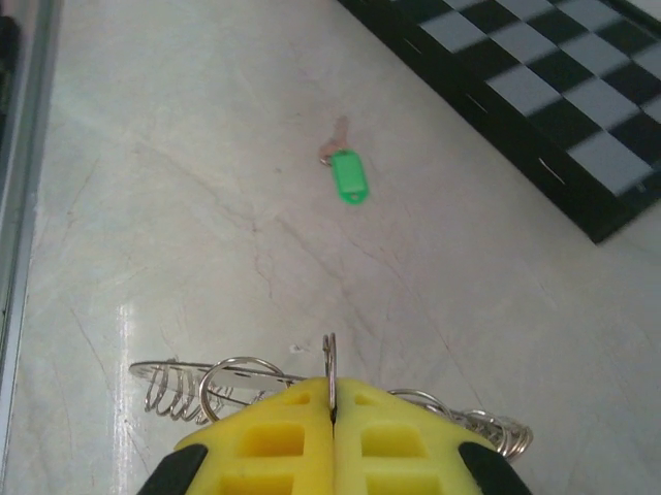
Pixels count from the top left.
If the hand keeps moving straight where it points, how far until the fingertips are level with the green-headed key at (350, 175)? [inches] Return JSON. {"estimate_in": 9}
